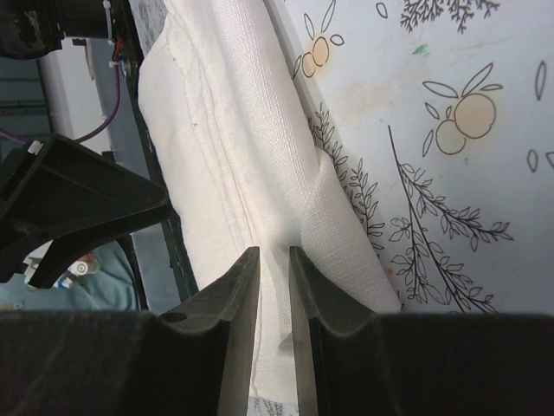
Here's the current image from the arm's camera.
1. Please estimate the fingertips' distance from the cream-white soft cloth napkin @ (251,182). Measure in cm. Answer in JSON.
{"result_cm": 3.5}
